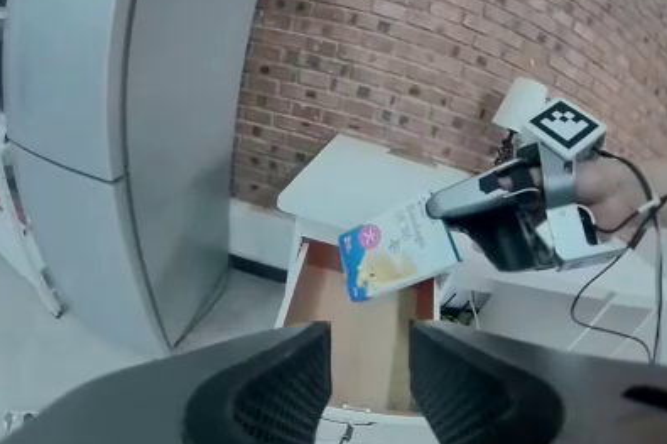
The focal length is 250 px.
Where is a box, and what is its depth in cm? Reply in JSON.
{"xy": [394, 252], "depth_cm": 26.6}
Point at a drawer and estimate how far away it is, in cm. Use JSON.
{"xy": [367, 343], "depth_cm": 48.7}
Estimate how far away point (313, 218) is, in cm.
38.2
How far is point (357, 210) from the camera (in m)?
0.448
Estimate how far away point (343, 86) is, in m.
0.853
